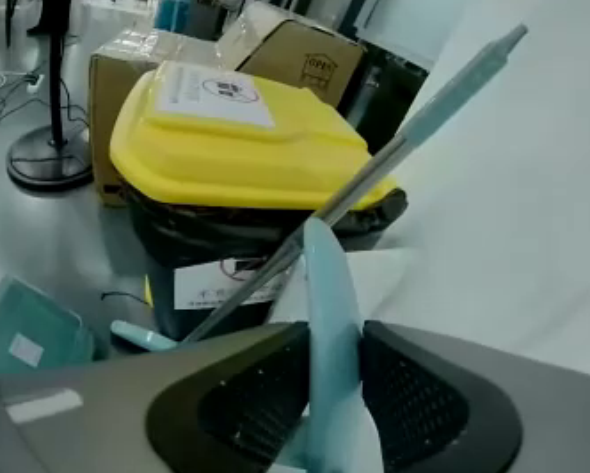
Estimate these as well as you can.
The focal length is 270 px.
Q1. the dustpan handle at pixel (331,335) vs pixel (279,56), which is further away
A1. That's pixel (279,56).

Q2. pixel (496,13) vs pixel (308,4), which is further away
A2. That's pixel (308,4).

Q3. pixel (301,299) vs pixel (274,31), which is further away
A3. That's pixel (274,31).

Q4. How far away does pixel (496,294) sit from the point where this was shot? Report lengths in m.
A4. 0.266 metres, roughly.

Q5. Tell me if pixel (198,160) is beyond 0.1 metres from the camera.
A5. yes

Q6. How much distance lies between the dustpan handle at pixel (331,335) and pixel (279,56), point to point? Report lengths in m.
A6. Looks like 0.733 metres.

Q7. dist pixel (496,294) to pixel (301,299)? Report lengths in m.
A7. It comes to 0.230 metres.

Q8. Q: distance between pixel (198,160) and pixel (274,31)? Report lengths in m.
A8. Approximately 0.543 metres.

